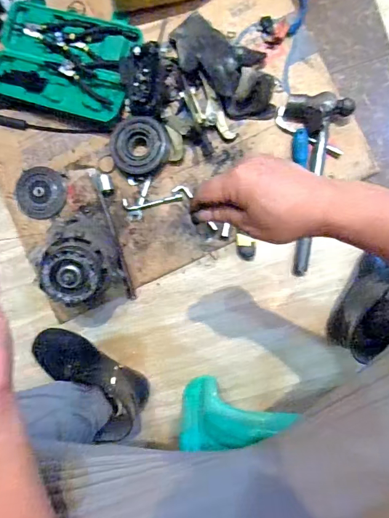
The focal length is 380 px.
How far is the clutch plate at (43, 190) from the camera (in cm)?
78.3
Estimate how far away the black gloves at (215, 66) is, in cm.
72.6
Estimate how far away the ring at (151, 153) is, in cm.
74.7
